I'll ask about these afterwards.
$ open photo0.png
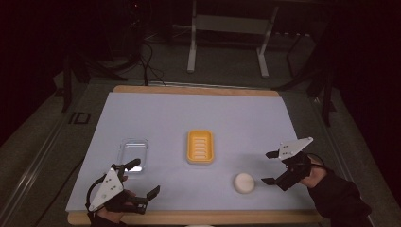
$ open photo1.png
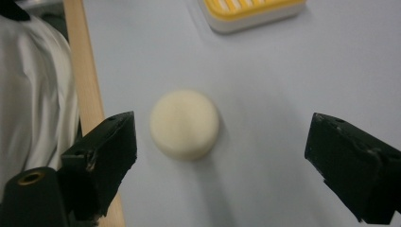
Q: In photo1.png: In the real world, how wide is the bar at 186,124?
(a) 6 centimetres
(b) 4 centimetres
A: a
